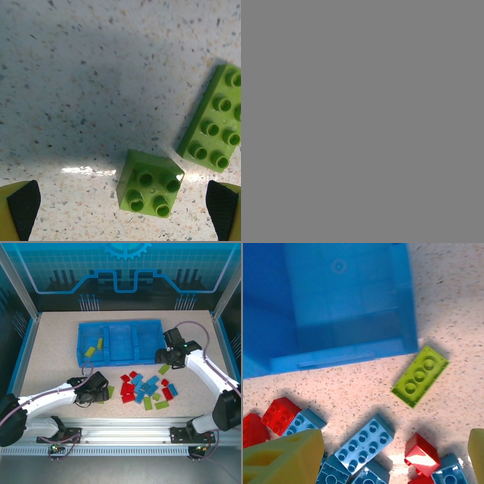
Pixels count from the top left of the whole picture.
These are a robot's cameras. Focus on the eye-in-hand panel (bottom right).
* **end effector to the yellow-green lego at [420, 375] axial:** 12 centimeters
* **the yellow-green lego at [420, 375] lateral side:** right
